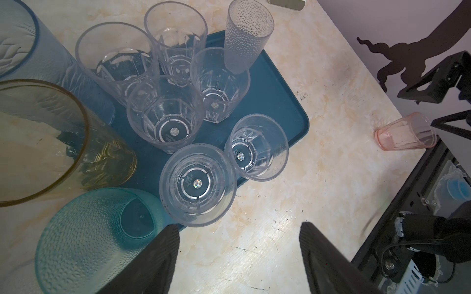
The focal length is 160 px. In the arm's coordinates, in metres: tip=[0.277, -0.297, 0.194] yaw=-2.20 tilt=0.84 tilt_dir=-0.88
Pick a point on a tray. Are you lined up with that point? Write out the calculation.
Tray: pixel (278, 102)
Spot straight below the gripper: (216, 219)
Error right in the image ≈ 0.138 m
Error up in the image ≈ 0.206 m
Image right, in the arm's axes = (cos(yaw), sin(yaw)) = (cos(-2.20), sin(-2.20)) = (-0.589, -0.808)
Image up, in the arm's axes = (-sin(yaw), cos(yaw)) = (0.808, -0.589)
Move = error right × image right + error up × image up = 0.138 × (-0.589, -0.808) + 0.206 × (0.808, -0.589) = (0.085, -0.233) m
New position = tip + move = (0.277, -0.297) + (0.085, -0.233) = (0.362, -0.530) m
Distance to move = √(0.085² + (-0.233)²) = 0.248 m
Lined up (within 0.02 m)? 0.248 ≥ 0.02, so no
